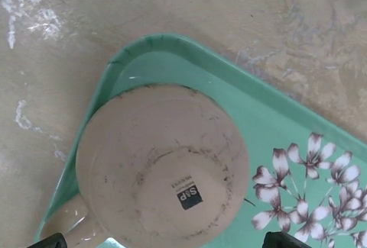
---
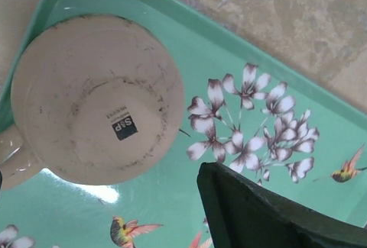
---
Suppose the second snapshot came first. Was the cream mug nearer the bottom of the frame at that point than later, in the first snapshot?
No.
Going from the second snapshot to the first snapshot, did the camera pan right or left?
Left.
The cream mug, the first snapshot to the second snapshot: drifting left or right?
Left.
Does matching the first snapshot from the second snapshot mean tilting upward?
Yes.
